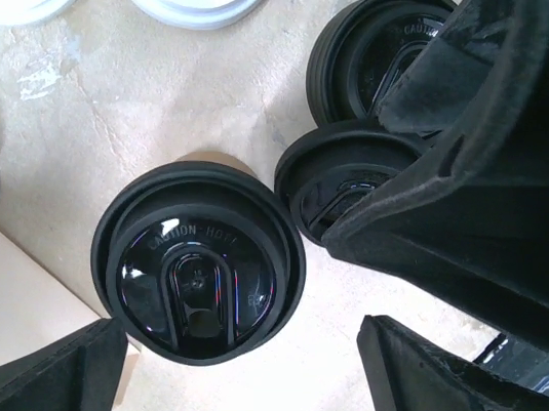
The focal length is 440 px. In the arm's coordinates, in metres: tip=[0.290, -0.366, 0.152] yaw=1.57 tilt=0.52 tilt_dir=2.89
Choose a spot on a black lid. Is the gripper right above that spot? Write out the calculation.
Black lid: pixel (199, 250)
Going straight down, the gripper lands at: (239, 294)
Gap right in the picture ≈ -0.015 m
Gap up in the picture ≈ 0.018 m
Picture right, in the arm's axes = (cos(yaw), sin(yaw)) = (cos(1.57), sin(1.57)) = (0.001, 1.000)
Picture up, in the arm's axes = (-sin(yaw), cos(yaw)) = (-1.000, 0.001)
Move = gap right · picture right + gap up · picture up = -0.015 · (0.001, 1.000) + 0.018 · (-1.000, 0.001) = (-0.018, -0.015) m
Target = tip + move = (0.290, -0.366) + (-0.018, -0.015) = (0.272, -0.381) m
Length of the move = √((-0.018)² + (-0.015)²) = 0.023 m
Lined up (within 0.02 m)? 0.023 ≥ 0.02, so no
